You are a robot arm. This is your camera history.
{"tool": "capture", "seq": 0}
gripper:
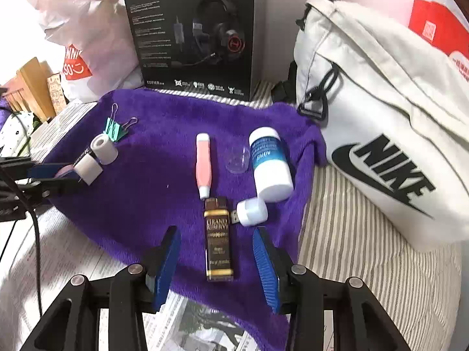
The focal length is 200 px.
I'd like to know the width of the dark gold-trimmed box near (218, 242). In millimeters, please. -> About 22 mm.
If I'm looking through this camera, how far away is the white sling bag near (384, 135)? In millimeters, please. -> About 131 mm.
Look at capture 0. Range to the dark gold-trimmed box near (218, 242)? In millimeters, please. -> About 167 mm.
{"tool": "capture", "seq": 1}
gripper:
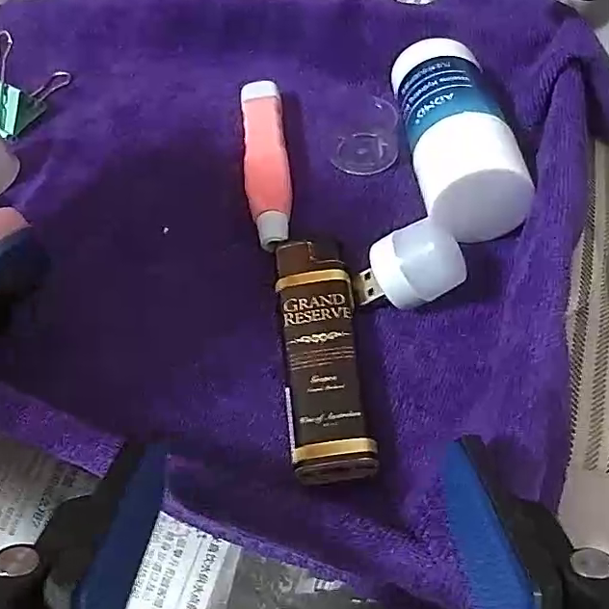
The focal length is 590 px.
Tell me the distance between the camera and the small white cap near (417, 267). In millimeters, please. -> About 167 mm.
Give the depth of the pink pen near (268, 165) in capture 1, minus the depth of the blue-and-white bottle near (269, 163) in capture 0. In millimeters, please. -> 31 mm.
